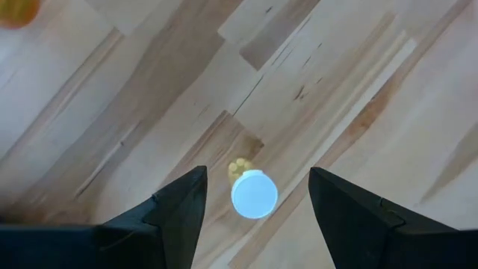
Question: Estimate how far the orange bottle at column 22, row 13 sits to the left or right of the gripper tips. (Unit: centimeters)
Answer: 16.5 centimeters to the left or so.

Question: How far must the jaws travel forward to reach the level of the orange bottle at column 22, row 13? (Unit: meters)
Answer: Approximately 0.093 meters.

